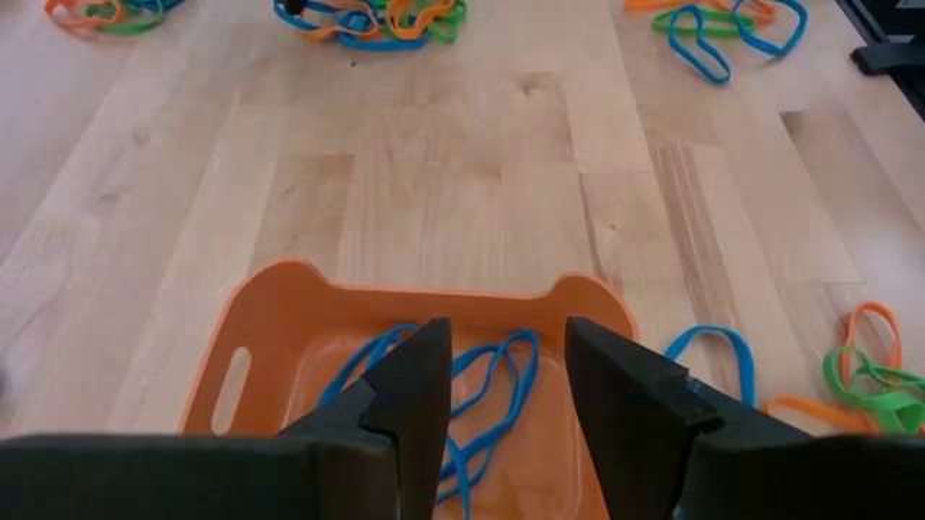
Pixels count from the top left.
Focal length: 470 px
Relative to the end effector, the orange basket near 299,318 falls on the left.
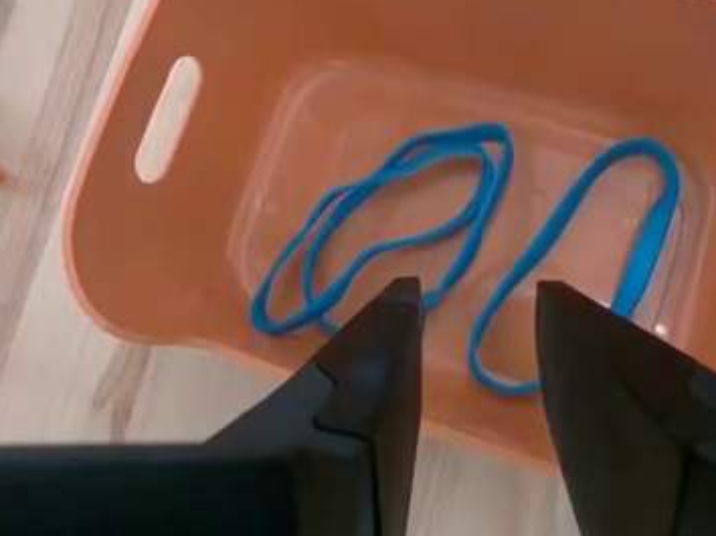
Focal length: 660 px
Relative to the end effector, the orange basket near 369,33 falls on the left.
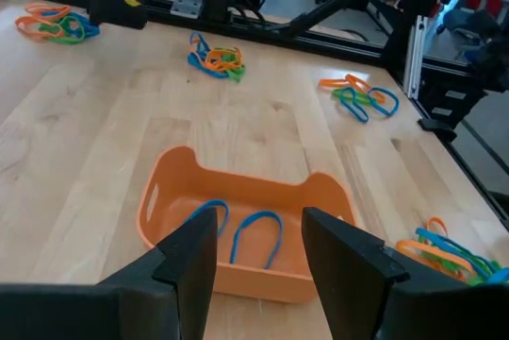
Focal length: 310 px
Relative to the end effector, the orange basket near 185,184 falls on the left.
